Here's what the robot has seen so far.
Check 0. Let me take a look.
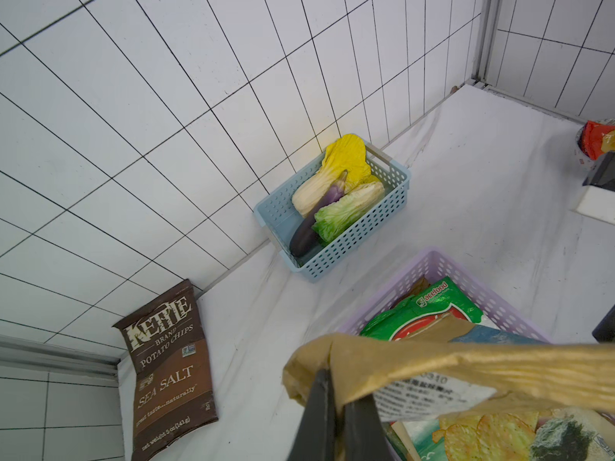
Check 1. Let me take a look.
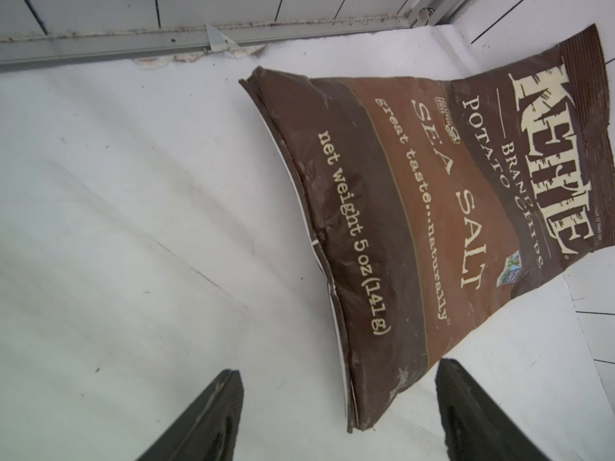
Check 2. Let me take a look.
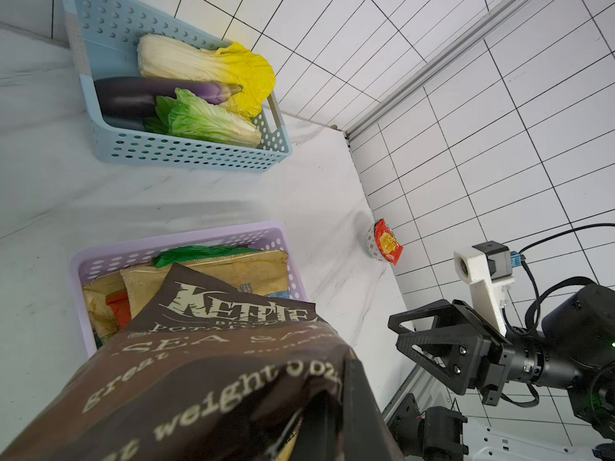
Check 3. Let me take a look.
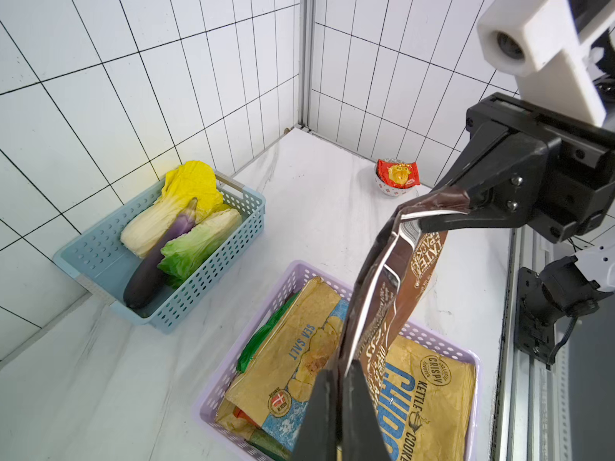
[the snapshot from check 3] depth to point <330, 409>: 71 millimetres
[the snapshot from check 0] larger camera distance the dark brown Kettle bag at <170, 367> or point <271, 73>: the dark brown Kettle bag at <170, 367>
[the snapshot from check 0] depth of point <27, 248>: 426 millimetres
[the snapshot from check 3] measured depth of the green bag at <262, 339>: 409 millimetres
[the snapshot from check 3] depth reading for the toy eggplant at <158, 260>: 476 millimetres
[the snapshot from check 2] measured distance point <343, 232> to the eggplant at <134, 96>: 493 millimetres
